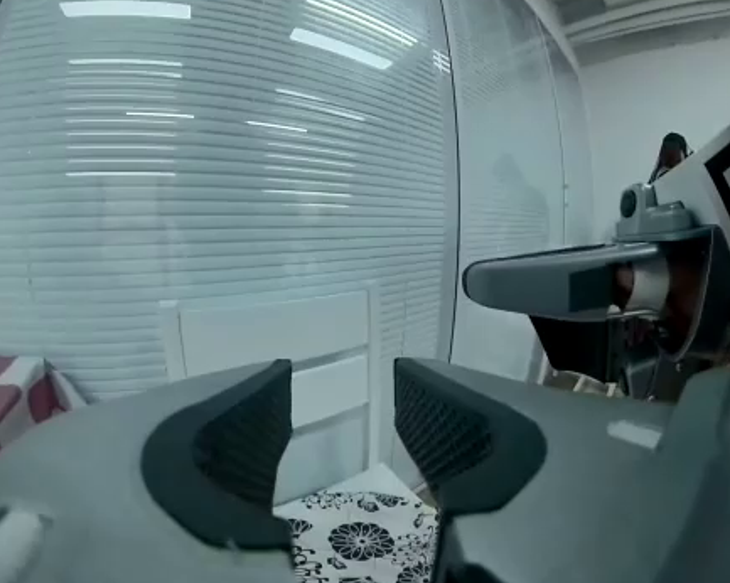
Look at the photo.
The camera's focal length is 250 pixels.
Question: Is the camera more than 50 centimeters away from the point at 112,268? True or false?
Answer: False.

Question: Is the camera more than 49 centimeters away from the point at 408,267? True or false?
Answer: True.

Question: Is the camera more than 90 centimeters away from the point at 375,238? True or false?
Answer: False.

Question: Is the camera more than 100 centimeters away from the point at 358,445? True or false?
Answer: False.

